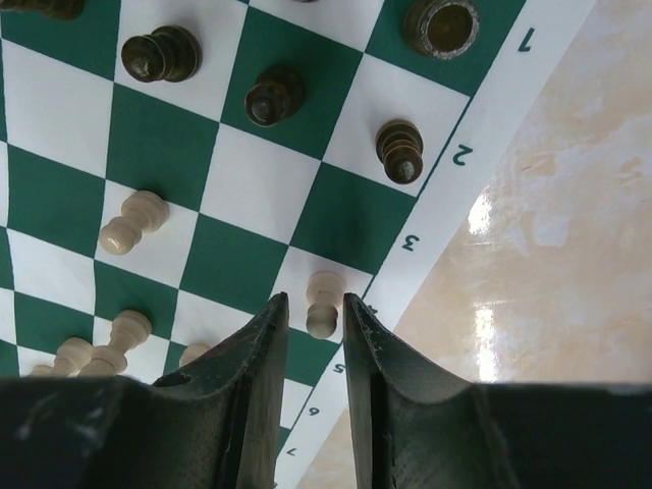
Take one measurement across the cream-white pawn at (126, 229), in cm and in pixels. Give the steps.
Real span ~ 2.8 cm
Endpoints: (105, 250), (159, 197)
Span in pixels = sqrt((159 - 105)**2 + (250 - 197)**2) = 76 px
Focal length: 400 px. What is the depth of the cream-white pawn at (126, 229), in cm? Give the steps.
Distance from the camera = focal length * real span / span in pixels = 400 * 2.8 / 76 = 14.7 cm
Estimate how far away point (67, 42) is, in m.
0.127
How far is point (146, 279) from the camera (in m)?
0.173
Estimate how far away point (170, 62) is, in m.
0.110
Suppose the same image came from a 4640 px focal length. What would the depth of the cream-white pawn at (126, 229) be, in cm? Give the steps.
Distance from the camera = focal length * real span / span in pixels = 4640 * 2.8 / 76 = 170.9 cm
